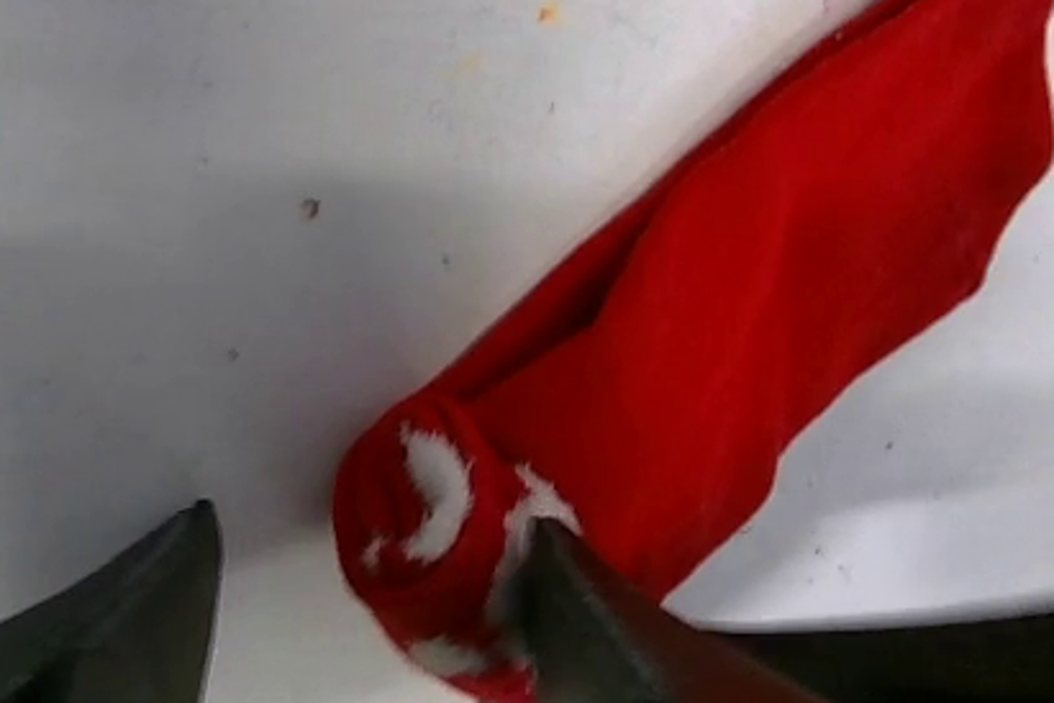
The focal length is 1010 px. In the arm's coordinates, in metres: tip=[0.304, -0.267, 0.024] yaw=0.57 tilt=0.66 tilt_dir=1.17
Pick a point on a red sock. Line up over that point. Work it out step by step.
Red sock: pixel (632, 406)
Spot straight below the gripper: (369, 533)
Offset right in the image: about 0.052 m
Offset up in the image: about 0.007 m
Image right, in the arm's axes = (cos(yaw), sin(yaw)) = (cos(0.57), sin(0.57)) = (0.842, 0.540)
Image up, in the arm's axes = (-sin(yaw), cos(yaw)) = (-0.540, 0.842)
Move = offset right * image right + offset up * image up = 0.052 * (0.842, 0.540) + 0.007 * (-0.540, 0.842) = (0.040, 0.034) m
New position = tip + move = (0.304, -0.267) + (0.040, 0.034) = (0.344, -0.233) m
Length of the move = sqrt(0.040^2 + 0.034^2) = 0.052 m
Lined up already (within 0.02 m)? 0.052 >= 0.02, so no
